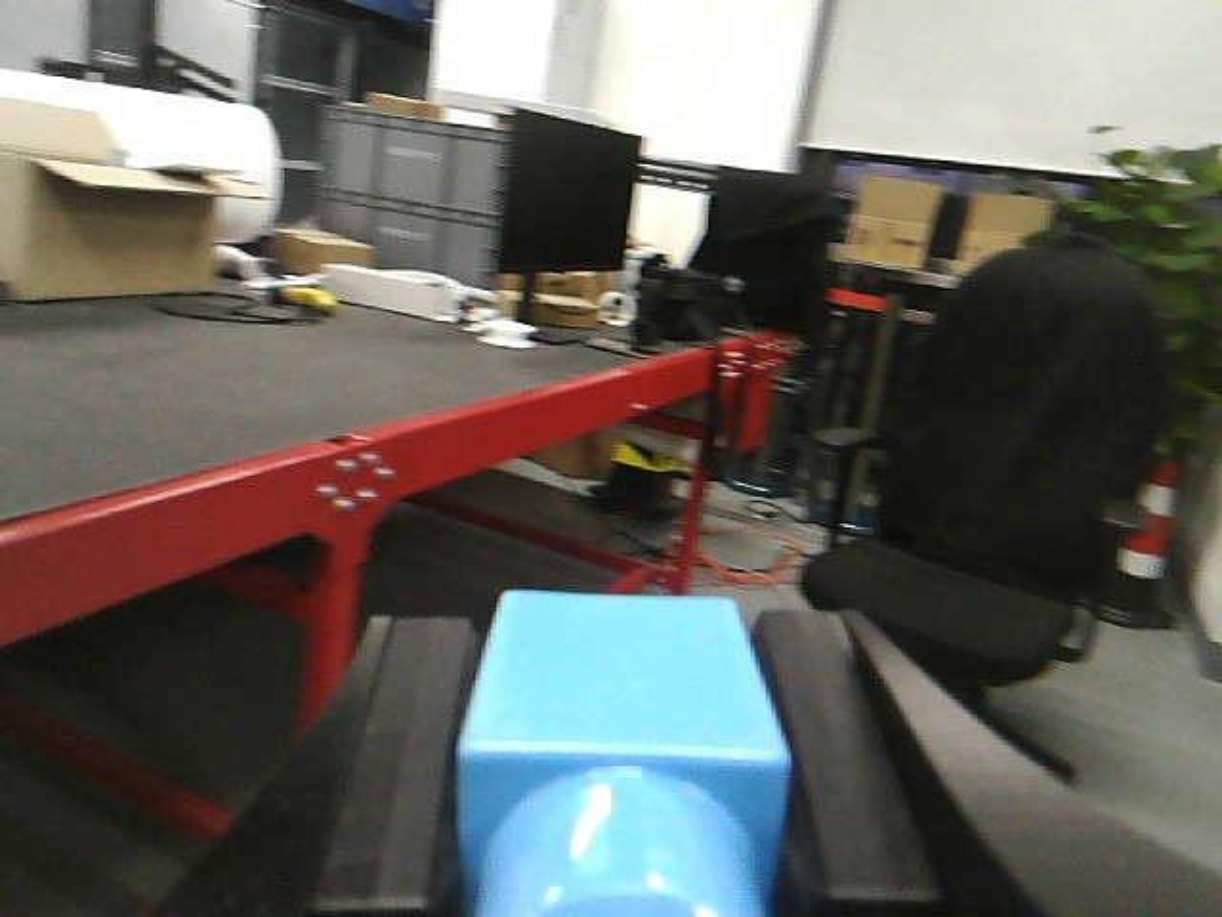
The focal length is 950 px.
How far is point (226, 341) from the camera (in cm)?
148.0
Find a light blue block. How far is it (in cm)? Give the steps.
Pixel: (631, 702)
Edge pixels: (459, 753), (787, 753)
Apparent size = 787 - 459 = 328 px
Actual size ≈ 2.9 cm
Distance = focal length × actual size / apparent size = 950 × 2.9 / 328 = 8.4 cm
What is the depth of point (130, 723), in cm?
207.7
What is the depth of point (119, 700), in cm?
215.2
